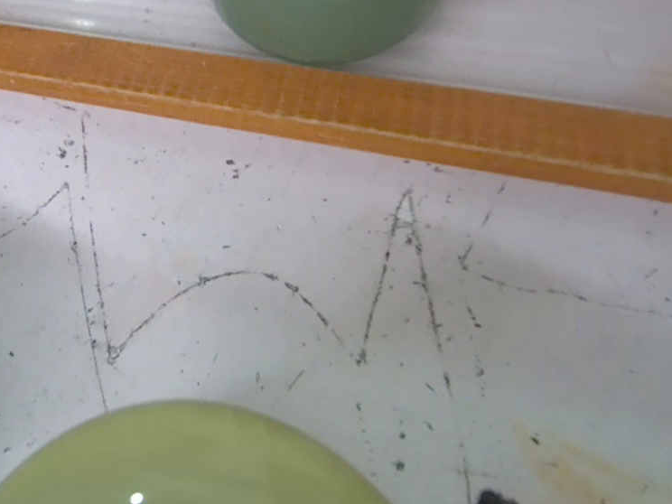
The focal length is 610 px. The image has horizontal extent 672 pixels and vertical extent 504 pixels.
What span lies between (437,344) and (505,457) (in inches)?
1.17

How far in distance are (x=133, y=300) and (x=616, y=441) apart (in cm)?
13.2

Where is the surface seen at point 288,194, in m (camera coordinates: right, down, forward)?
(-0.015, -0.017, 0.189)

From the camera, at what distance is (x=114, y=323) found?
176 millimetres

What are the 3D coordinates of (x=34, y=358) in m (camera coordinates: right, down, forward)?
(-0.091, 0.031, 0.172)

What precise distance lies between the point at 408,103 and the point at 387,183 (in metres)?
0.027

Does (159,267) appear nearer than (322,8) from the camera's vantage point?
No

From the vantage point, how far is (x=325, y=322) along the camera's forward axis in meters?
0.180

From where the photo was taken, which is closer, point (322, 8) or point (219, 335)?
point (322, 8)

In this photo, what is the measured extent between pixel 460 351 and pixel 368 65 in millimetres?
83

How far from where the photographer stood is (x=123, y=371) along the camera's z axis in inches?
6.80

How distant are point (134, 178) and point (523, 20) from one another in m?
0.130

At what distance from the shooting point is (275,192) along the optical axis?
189 millimetres

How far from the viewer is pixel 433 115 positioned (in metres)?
0.172

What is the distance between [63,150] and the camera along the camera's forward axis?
0.188 metres

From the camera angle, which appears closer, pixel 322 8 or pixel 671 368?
pixel 322 8

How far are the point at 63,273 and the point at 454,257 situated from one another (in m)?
0.117

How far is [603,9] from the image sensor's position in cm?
20.4

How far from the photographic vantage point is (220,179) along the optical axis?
18.9cm

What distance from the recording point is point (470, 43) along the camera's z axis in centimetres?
19.9

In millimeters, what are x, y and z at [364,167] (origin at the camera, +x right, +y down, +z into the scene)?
(7, -25, 193)
